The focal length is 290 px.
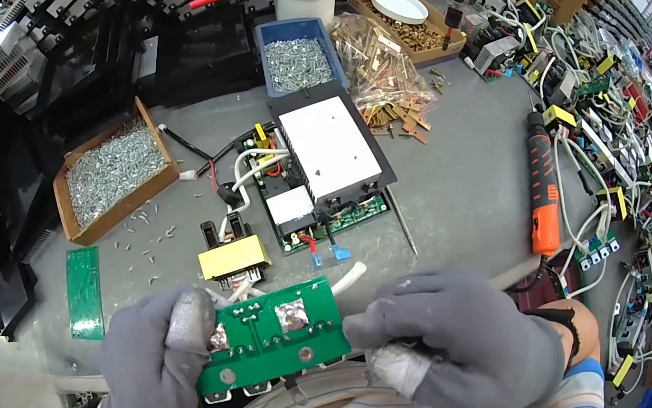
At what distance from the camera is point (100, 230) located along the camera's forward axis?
0.274m

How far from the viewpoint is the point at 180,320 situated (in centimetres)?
11.6

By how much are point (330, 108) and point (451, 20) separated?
179 mm

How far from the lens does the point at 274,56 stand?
352mm

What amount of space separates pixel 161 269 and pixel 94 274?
10.4cm

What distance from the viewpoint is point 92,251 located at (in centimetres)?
28.2

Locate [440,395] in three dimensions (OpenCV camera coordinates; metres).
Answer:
(0.052, 0.079, 0.096)

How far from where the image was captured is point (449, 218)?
1.112 ft

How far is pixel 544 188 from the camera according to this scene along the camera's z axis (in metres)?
0.335

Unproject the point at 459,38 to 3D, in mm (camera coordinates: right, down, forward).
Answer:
(239, -278, 403)

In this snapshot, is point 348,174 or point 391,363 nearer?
point 391,363

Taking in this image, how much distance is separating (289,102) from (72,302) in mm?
376

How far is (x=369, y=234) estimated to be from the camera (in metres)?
0.324

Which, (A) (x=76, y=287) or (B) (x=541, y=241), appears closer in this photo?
(A) (x=76, y=287)

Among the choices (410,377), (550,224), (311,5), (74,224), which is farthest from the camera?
(311,5)

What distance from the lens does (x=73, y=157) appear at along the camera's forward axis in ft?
0.966

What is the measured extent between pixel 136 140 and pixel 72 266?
0.197 meters

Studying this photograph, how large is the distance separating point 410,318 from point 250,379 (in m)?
0.089

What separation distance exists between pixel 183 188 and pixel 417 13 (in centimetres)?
46.4

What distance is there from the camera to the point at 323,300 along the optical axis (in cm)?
14.9

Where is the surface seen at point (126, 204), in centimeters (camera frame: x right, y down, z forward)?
(-23.3, -0.1, 28.6)

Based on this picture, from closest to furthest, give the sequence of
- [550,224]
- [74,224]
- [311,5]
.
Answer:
[74,224] → [550,224] → [311,5]

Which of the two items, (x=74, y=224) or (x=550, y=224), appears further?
(x=550, y=224)
